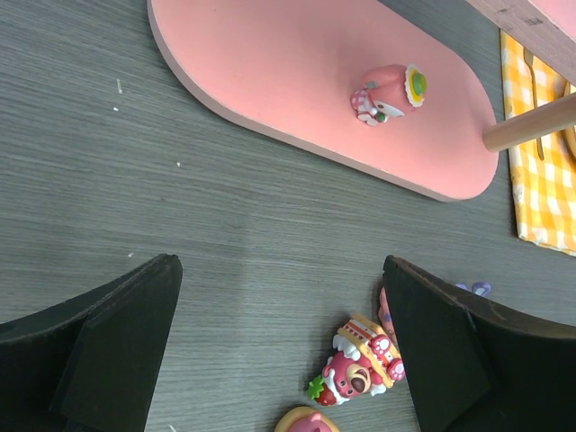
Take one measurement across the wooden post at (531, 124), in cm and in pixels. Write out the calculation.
Physical span ≈ 2.8 cm
Opposite edges: (527, 112), (537, 137)
Span in the image = √((537 - 527)² + (137 - 112)²) = 27 px
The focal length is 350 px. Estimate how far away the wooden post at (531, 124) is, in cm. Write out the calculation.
Distance = focal length · physical span / span in the image = 350 · 2.8 / 27 = 36.3 cm
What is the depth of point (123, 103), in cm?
24.6
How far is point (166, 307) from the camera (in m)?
0.130
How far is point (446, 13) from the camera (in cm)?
45.7
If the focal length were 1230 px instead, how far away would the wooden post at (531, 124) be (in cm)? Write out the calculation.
Distance = focal length · physical span / span in the image = 1230 · 2.8 / 27 = 127.6 cm
